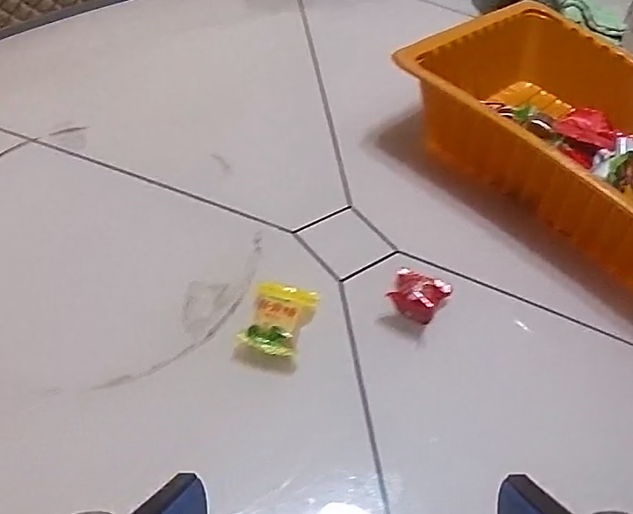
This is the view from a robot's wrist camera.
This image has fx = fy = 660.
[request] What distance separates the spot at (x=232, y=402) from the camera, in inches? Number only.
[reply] 12.4
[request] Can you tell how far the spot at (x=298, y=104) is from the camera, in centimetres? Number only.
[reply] 48.8
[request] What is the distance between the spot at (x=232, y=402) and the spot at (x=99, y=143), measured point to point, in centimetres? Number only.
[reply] 22.1
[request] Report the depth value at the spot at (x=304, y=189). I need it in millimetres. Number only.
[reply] 425
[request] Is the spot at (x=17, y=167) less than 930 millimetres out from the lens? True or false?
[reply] True
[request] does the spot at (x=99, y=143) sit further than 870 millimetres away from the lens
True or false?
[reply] False
